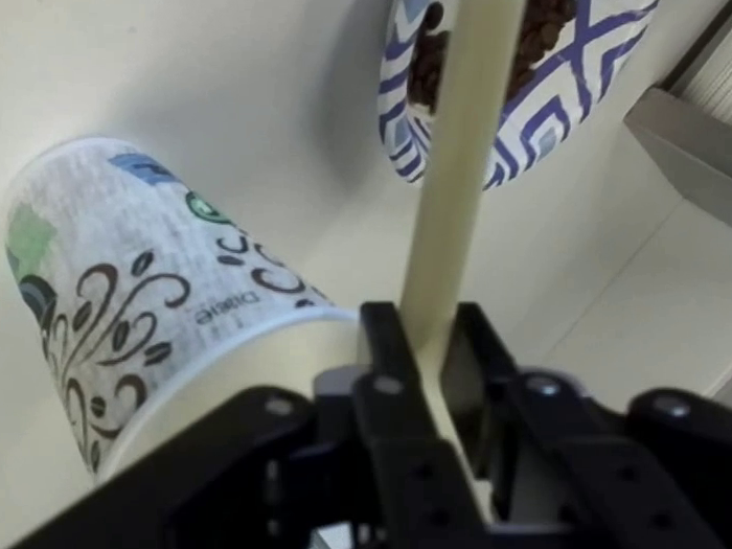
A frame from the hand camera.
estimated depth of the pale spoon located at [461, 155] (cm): 14.3
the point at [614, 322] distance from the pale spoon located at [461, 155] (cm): 49.6
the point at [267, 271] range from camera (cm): 19.7
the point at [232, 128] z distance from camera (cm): 28.0
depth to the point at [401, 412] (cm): 12.1
